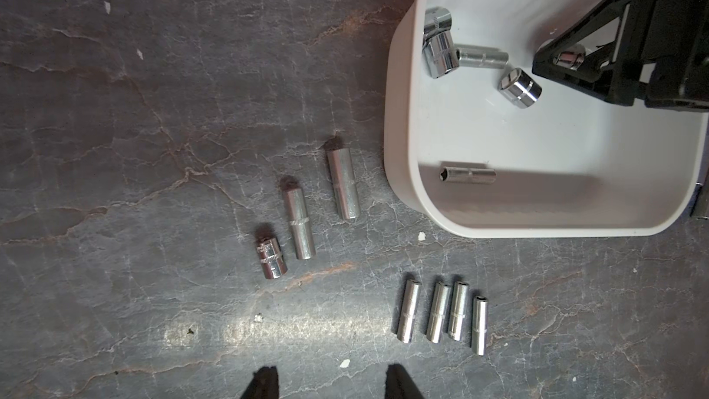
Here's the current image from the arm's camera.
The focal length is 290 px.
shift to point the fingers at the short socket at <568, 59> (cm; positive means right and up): (+17.4, +8.6)
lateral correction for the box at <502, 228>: right
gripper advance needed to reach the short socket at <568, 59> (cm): 17.5
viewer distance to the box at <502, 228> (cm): 18.2
